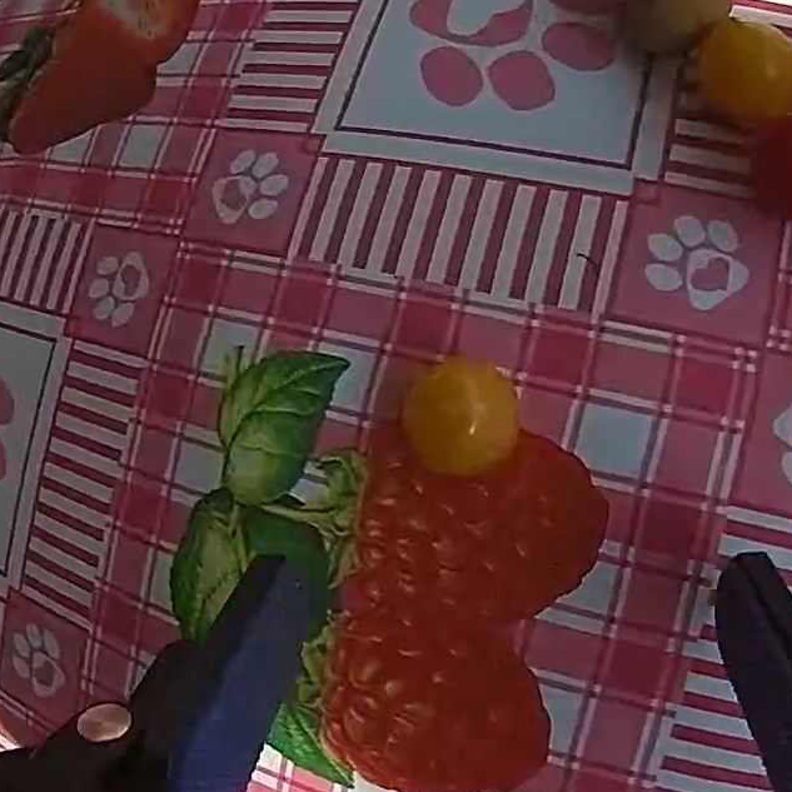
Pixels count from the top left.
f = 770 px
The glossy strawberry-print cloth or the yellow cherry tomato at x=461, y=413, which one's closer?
the yellow cherry tomato

